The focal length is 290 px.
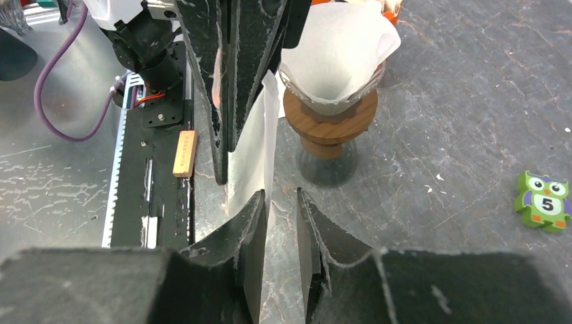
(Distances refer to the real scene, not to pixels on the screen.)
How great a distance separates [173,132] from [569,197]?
57.2cm

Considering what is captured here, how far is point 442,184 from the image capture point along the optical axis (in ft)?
1.321

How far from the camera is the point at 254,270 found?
0.087m

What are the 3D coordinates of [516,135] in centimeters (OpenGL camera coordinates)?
(33.5, 3.8, -42.5)

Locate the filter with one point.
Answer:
(252, 149)

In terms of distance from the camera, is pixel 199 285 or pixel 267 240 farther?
pixel 267 240

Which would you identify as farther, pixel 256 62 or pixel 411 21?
pixel 411 21

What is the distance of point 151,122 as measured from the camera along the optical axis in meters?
0.493

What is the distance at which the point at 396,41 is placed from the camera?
0.794ft

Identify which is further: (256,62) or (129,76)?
(129,76)

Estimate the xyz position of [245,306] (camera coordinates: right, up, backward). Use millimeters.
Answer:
(-10, -35, -71)

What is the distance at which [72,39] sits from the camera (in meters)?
0.391

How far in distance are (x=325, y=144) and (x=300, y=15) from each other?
0.174 m

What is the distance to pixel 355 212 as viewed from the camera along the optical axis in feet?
1.303

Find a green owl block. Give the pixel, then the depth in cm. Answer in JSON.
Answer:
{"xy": [543, 201], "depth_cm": 36.2}

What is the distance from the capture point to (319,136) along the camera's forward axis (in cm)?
29.2

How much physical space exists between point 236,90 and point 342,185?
1.051ft

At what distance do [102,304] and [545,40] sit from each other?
69.3cm

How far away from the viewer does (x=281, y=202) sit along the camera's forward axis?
414 mm
